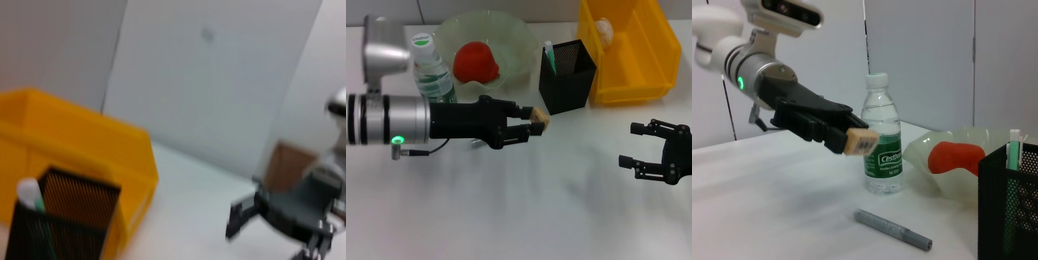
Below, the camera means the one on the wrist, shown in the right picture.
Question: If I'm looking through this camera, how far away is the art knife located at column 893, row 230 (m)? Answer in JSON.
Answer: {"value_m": 0.383}

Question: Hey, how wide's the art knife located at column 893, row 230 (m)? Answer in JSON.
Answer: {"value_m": 0.015}

